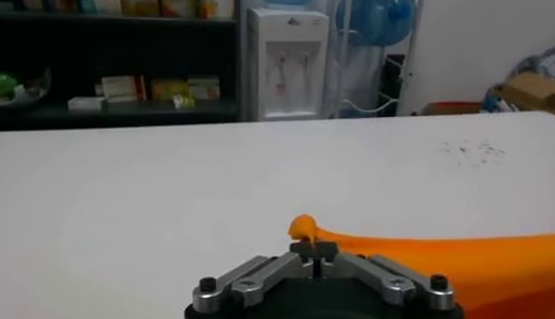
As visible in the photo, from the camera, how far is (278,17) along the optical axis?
135.6 centimetres

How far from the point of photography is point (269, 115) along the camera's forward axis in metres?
1.562

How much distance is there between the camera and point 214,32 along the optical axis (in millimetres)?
1669

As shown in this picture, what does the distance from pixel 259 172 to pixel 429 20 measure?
183.3 cm

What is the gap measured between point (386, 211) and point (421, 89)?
1.903m

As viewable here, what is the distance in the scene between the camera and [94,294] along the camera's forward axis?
30.8 centimetres

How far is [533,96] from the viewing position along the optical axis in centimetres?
187.7

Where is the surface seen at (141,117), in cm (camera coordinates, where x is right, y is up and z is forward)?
(-58.6, 18.2, 154.5)

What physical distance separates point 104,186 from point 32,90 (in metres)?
1.380

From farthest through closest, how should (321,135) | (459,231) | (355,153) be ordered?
1. (321,135)
2. (355,153)
3. (459,231)

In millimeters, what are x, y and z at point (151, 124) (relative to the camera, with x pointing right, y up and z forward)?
(-559, 153, 1584)

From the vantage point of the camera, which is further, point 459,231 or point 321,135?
point 321,135

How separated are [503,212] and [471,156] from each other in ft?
0.495

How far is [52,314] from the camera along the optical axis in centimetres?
29.1

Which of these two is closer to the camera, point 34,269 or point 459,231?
point 34,269

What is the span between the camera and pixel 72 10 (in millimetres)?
1473

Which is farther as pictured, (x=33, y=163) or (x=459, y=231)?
(x=33, y=163)

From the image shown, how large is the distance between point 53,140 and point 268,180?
348mm

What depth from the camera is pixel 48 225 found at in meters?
0.385

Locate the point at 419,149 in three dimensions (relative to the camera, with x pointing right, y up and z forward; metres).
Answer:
(0.238, 0.017, 0.572)

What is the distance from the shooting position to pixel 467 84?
84.45 inches

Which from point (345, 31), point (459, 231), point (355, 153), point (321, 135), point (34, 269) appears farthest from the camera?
point (345, 31)

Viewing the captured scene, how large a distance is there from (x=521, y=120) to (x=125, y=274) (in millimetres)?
778
